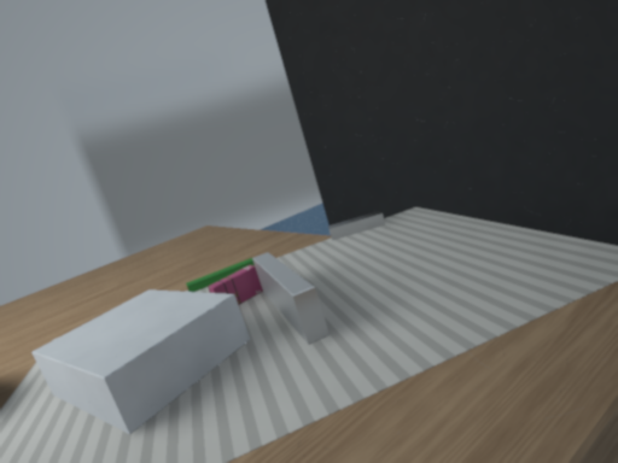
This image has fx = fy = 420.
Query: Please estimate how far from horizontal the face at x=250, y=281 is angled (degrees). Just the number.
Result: 90
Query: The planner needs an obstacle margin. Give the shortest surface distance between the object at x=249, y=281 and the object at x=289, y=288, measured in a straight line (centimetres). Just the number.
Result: 0.8
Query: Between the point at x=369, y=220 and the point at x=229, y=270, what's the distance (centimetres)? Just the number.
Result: 19.4
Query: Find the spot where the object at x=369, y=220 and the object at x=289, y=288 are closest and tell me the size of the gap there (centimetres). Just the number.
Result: 14.0
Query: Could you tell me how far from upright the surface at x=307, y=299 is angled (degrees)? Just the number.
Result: 0
